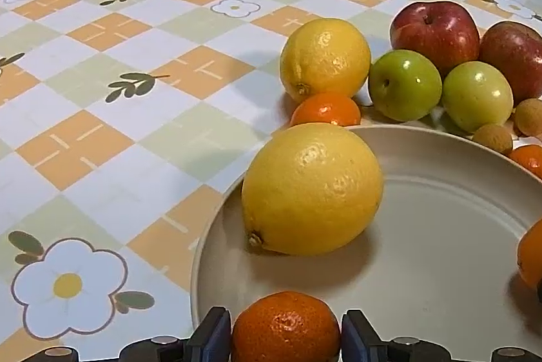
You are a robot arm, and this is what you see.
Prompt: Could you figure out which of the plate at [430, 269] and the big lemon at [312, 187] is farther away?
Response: plate

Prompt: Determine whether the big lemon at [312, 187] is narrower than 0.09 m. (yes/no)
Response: yes

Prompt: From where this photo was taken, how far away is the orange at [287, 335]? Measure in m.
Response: 0.145

